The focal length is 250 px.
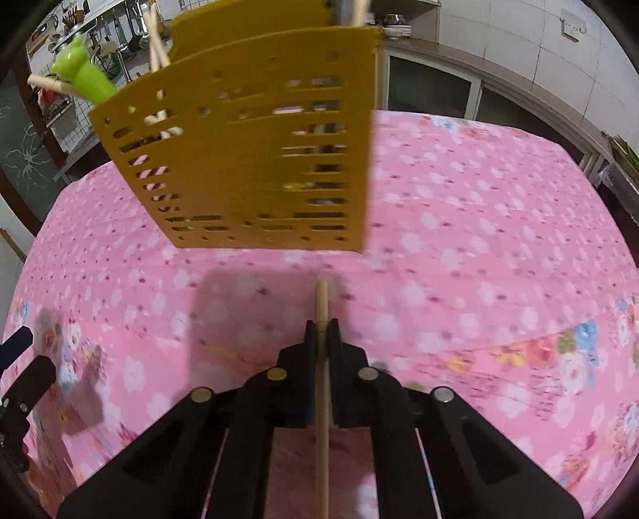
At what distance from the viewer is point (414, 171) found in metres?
0.201

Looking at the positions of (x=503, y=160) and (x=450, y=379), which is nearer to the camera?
(x=450, y=379)

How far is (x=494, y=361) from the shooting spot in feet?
0.362

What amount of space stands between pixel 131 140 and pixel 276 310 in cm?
13.1

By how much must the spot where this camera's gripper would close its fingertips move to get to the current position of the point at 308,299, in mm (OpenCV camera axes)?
(-8, -15, 15)

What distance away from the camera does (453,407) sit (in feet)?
0.185

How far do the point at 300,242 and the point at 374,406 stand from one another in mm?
113

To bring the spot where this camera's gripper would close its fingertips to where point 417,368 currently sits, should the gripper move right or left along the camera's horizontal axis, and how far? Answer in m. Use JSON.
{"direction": "right", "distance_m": 0.051}

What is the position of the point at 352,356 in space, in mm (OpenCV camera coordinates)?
(12, 36, 90)

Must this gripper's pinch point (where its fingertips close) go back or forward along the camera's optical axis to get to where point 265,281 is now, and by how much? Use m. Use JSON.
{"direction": "forward", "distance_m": 0.023}

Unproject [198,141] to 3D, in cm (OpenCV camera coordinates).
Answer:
(-5.8, -5.8, 9.7)

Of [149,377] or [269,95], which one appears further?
[149,377]

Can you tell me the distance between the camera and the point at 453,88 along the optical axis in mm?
700

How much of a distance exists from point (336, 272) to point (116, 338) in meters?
0.176

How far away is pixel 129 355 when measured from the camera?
127mm

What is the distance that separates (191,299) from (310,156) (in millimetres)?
119

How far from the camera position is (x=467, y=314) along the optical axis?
12.8cm

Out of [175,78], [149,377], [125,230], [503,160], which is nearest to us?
[175,78]

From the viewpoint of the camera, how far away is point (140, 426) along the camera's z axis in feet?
0.329

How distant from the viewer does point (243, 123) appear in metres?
0.090

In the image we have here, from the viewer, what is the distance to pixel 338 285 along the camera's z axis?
0.147m

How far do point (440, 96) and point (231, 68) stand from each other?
1117 millimetres

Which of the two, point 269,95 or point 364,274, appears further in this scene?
point 364,274

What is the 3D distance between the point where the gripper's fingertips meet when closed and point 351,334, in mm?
16

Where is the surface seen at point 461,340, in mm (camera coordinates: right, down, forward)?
(82, 46, 121)

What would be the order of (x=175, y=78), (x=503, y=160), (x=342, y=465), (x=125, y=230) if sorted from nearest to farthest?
(x=175, y=78)
(x=342, y=465)
(x=125, y=230)
(x=503, y=160)

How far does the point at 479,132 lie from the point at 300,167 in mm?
291
